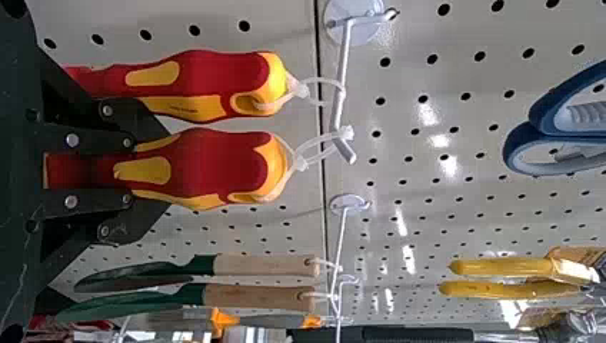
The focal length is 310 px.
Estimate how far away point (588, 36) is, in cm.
18.1
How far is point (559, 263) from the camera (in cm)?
21.7
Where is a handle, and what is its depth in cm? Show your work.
Location: (223, 296)
Opposite edges: (203, 296), (312, 300)
Size in the image = √((312 - 203)² + (300 - 296)²) = 109 px
Real size ≈ 8.6 cm
Distance = focal length × real size / size in the image = 310 × 8.6 / 109 = 24.5 cm
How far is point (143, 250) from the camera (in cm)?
36.2
